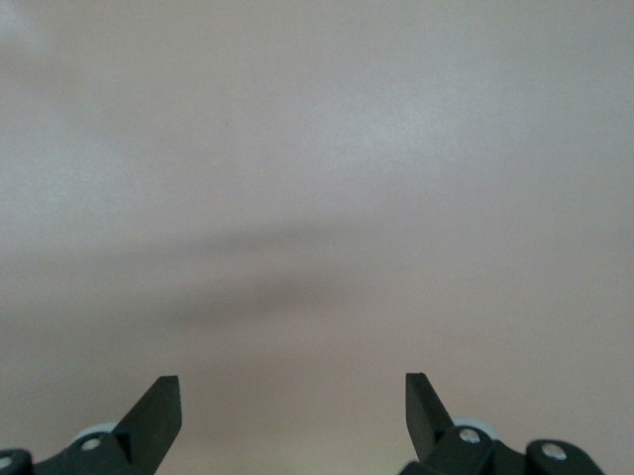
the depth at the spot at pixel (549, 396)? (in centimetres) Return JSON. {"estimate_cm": 63.3}
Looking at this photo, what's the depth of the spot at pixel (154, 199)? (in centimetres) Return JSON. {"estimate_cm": 60.5}
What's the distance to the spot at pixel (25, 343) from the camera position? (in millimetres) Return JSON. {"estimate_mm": 661}
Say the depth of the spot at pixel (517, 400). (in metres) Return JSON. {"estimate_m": 0.636}
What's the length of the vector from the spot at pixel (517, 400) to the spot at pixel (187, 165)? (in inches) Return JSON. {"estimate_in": 26.0}
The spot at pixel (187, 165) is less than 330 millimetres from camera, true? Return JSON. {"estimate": false}
